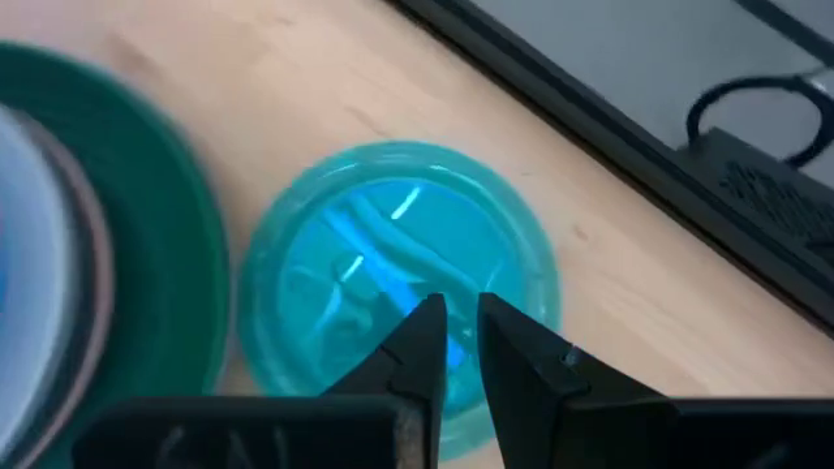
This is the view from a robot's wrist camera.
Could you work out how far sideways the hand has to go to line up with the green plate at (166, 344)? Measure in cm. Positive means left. +11.5
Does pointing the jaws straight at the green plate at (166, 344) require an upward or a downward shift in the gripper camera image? down
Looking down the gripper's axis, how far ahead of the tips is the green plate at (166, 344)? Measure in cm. 5.0
